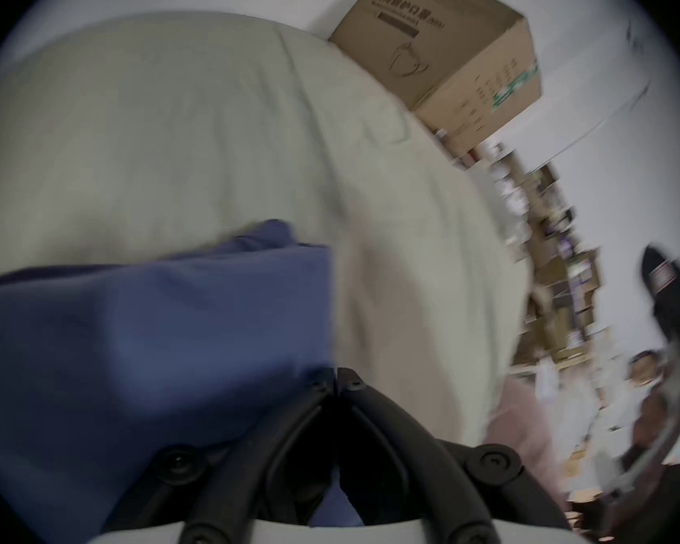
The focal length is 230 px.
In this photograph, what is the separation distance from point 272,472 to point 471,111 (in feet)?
2.954

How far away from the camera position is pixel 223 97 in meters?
0.133

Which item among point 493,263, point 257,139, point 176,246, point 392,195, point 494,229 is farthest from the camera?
point 494,229

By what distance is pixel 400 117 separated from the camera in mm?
384

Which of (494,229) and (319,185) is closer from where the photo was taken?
(319,185)

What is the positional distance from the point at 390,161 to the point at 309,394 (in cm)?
24.9

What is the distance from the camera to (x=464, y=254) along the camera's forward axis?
27.1cm

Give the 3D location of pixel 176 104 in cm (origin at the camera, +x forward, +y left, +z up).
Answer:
(10.6, 11.7, 12.2)

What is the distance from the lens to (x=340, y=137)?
0.199 metres

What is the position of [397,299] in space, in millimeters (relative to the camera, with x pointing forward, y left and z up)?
(156, -41, -19)

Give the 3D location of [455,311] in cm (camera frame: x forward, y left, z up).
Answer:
(20.5, -11.4, -3.8)

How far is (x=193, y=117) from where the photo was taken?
0.111 m

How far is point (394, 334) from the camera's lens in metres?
0.143

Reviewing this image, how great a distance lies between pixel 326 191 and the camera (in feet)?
0.498

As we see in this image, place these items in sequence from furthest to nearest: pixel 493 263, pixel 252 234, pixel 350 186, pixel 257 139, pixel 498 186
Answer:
1. pixel 498 186
2. pixel 493 263
3. pixel 350 186
4. pixel 257 139
5. pixel 252 234

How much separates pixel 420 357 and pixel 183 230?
167 millimetres

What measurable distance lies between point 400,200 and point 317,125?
0.360 feet

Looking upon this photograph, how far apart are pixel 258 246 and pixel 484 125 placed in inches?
38.78

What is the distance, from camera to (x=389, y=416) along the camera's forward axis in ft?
0.213

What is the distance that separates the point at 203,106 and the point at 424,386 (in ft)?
0.863

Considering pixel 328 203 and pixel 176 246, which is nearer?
pixel 176 246

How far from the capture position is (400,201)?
21.3cm

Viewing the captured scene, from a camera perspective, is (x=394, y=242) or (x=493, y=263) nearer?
(x=394, y=242)
